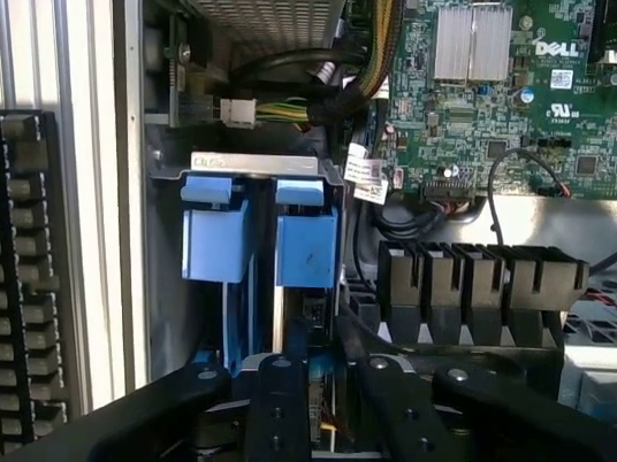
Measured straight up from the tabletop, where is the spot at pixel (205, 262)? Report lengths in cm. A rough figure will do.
16
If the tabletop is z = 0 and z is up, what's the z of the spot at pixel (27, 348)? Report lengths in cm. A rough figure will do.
3
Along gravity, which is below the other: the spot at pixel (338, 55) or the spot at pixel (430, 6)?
spot at pixel (430, 6)
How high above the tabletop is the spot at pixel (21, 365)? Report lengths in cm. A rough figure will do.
4
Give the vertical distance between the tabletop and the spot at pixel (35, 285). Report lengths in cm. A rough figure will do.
3
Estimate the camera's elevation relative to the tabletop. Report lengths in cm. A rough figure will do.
31
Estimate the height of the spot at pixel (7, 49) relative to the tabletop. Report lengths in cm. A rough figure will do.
0
